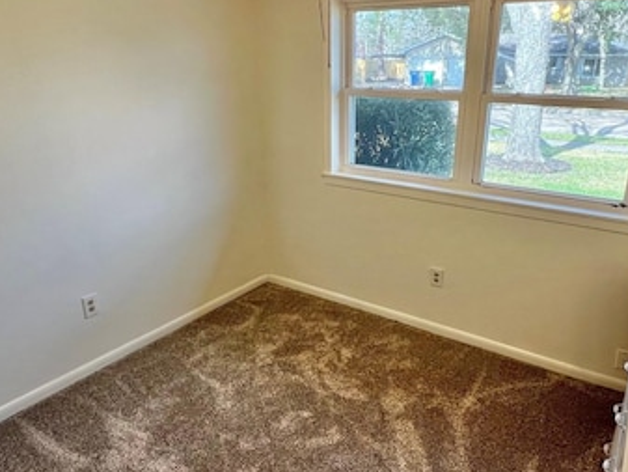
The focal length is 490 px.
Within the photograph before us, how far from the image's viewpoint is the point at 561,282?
2.33 m

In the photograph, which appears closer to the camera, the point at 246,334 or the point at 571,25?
the point at 571,25

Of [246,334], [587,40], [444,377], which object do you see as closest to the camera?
[587,40]

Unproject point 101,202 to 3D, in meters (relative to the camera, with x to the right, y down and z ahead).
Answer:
(-1.04, -0.17, 2.52)

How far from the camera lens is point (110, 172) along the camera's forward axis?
2.53 m

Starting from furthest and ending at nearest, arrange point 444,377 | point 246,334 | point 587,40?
point 246,334, point 444,377, point 587,40

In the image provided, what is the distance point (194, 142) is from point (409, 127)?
124cm

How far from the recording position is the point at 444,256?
8.85 ft

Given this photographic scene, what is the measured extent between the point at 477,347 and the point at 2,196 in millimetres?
2444

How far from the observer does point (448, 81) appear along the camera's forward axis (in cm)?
253

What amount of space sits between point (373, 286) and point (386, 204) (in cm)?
56

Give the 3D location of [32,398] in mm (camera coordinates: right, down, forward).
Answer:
(-1317, 771, 2415)

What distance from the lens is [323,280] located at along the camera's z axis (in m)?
3.33

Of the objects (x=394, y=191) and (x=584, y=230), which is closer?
(x=584, y=230)

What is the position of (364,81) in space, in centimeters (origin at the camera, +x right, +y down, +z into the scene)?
(32, -91, 285)

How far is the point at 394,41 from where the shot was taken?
2.68 meters

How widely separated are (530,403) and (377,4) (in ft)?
7.25

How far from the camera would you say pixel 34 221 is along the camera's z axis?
228cm

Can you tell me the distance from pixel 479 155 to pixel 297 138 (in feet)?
3.83

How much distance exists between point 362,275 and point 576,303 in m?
1.27

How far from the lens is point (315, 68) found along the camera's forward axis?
2.88 meters

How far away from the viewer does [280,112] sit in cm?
314

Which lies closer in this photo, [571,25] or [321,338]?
[571,25]
